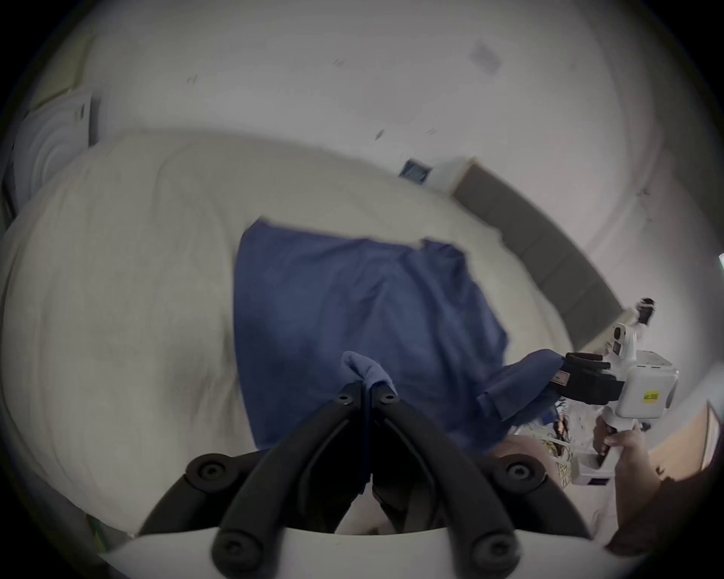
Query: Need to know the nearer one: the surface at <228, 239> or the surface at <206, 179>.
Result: the surface at <228, 239>
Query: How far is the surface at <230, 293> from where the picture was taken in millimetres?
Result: 225 mm
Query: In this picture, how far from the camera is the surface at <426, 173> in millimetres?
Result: 1134 mm
